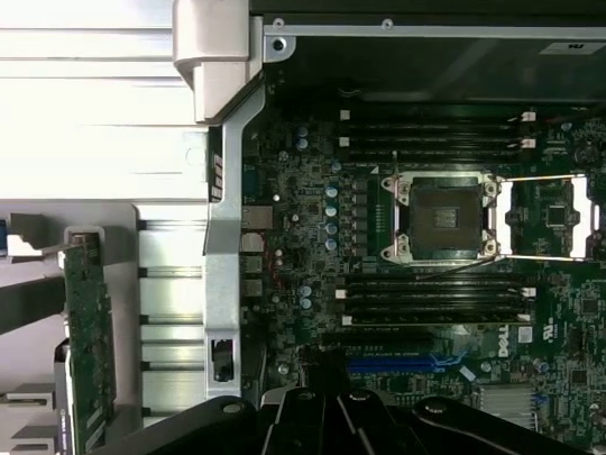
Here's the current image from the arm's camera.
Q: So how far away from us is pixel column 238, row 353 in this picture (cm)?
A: ~20.3 centimetres
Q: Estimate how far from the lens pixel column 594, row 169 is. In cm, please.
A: ~35.7 centimetres
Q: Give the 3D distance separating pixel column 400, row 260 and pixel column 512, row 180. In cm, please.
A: ~10.6 centimetres
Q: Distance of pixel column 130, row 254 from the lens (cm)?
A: ~36.2 centimetres
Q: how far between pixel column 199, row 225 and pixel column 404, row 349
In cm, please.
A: ~19.6 centimetres
